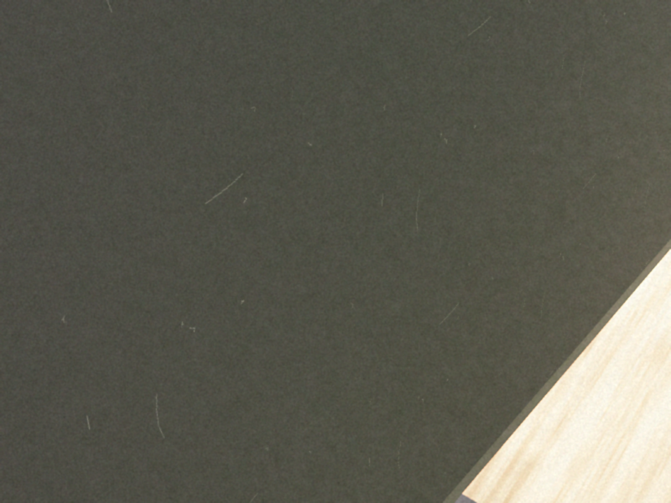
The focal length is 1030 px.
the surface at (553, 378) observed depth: 451 mm.
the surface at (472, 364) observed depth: 359 mm.
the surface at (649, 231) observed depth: 487 mm.
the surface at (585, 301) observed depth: 444 mm.
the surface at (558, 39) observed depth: 311 mm.
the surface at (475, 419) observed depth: 384 mm.
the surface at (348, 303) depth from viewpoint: 265 mm.
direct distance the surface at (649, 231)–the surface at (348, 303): 266 mm.
